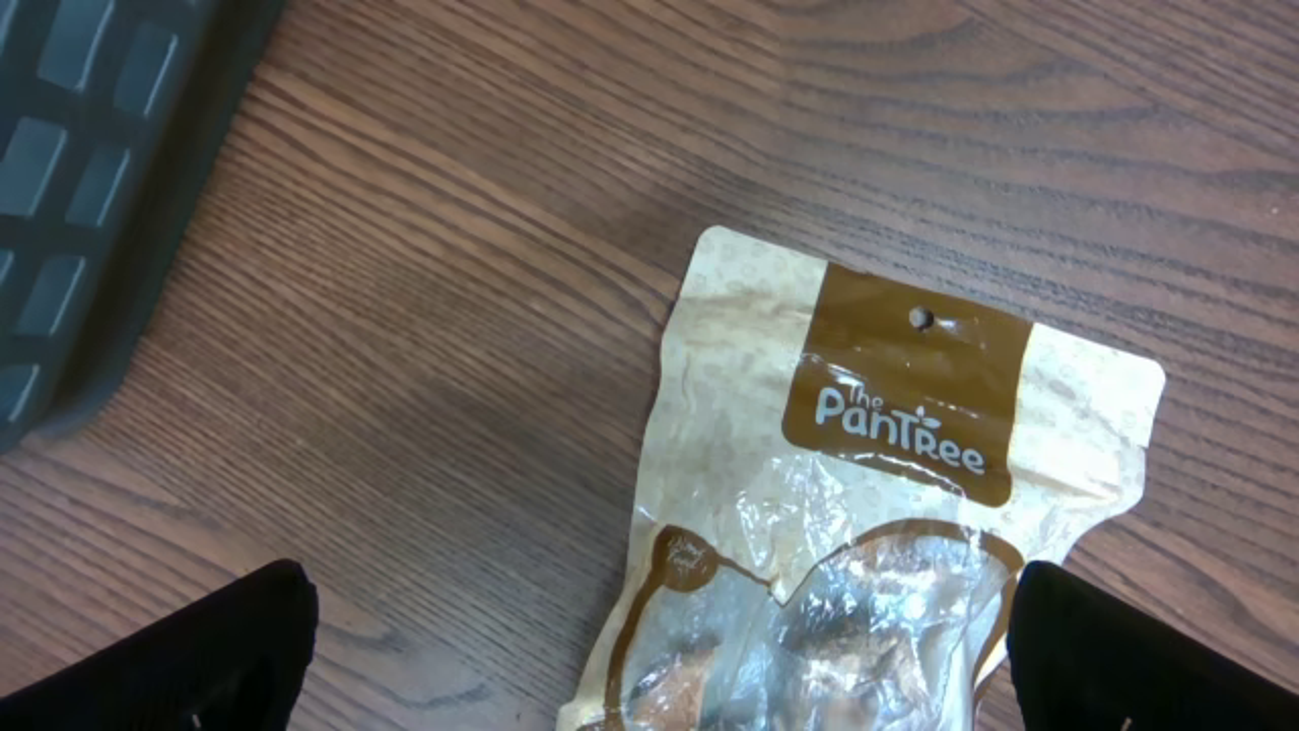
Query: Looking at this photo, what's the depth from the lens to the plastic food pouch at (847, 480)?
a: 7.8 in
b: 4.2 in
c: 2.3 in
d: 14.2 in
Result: a
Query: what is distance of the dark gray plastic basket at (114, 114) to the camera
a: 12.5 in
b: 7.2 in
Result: b
